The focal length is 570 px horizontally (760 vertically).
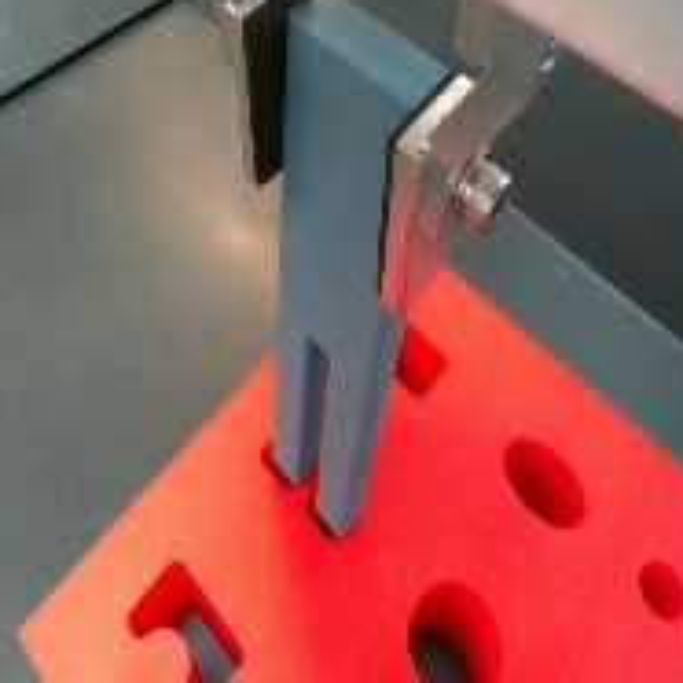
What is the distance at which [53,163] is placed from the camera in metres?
0.39

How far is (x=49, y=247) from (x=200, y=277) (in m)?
0.10

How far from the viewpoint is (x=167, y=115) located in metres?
0.42

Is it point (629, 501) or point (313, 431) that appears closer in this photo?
point (313, 431)

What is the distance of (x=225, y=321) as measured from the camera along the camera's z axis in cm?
33.9

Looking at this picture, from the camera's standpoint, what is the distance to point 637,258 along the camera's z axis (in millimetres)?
358

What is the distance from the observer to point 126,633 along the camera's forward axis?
210 mm

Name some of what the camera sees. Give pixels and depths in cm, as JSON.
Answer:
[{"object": "red board", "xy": [291, 651], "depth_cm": 21.2}]

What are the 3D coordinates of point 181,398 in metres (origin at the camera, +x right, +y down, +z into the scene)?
(-0.089, 0.024, 0.314)

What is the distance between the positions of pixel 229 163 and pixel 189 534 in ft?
0.76

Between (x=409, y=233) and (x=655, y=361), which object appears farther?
(x=655, y=361)

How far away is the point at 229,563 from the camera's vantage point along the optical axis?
22.5 centimetres

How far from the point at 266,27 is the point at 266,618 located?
0.16 metres

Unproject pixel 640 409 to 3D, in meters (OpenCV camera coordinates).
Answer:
(0.169, 0.029, 0.333)

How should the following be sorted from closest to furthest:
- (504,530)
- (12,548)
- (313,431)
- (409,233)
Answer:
(409,233)
(313,431)
(504,530)
(12,548)

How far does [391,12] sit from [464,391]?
10.40 inches

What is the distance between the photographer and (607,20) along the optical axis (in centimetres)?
7.1

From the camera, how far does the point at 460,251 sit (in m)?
0.38
